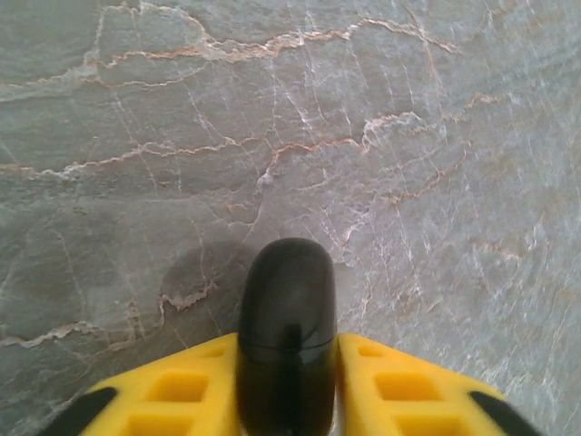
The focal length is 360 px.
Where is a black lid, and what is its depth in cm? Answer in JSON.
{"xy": [287, 312], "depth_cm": 6.9}
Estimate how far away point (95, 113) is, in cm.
8.8
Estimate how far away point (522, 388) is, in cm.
18.8
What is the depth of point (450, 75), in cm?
17.3
